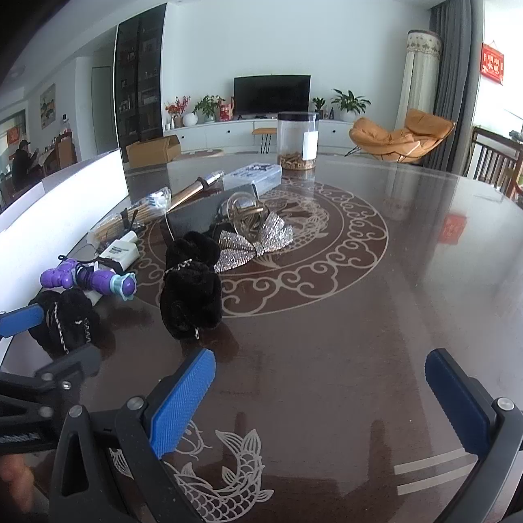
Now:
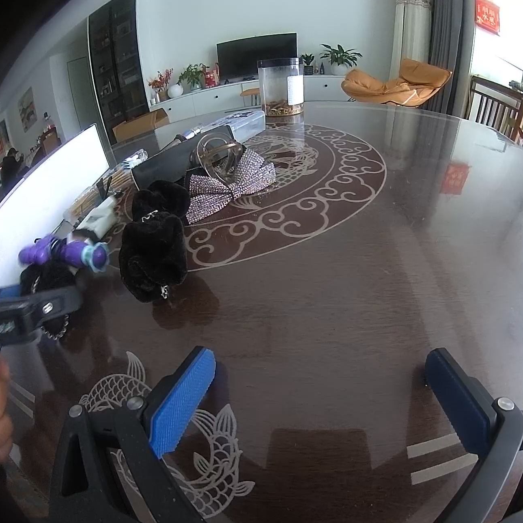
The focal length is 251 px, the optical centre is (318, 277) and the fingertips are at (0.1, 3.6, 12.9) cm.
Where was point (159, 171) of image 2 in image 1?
[191, 221]
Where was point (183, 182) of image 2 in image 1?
[212, 234]
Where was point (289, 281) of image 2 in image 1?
[304, 335]
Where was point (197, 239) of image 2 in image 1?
[224, 288]
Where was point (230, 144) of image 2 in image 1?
[259, 208]
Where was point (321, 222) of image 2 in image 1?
[331, 285]
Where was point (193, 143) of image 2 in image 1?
[222, 198]
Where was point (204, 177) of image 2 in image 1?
[233, 233]
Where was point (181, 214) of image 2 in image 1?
[210, 265]
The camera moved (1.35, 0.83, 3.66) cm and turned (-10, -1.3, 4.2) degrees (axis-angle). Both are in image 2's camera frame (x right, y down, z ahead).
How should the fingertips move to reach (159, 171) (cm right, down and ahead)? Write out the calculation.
Same point in image 1: (191, 221)
Lens distortion: too large to triangulate
Depth ≈ 16.9 cm
Right of the camera ≈ -13.7 cm
Down from the camera ≈ -9.1 cm
From the fingertips = (right, down, depth) - fingertips = (-13.7, -9.1, 16.9) - (0.1, 3.6, 12.9) = (-13.8, -12.7, 4.0) cm
If I closed now, would that point be between the fingertips? no
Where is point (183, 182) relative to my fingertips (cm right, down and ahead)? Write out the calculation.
Same point in image 1: (212, 234)
Lens distortion: too large to triangulate
Depth ≈ 19.5 cm
Right of the camera ≈ -12.5 cm
Down from the camera ≈ -8.8 cm
From the fingertips = (right, down, depth) - fingertips = (-12.5, -8.8, 19.5) - (0.1, 3.6, 12.9) = (-12.6, -12.4, 6.6) cm
If I closed now, would that point be between the fingertips? no
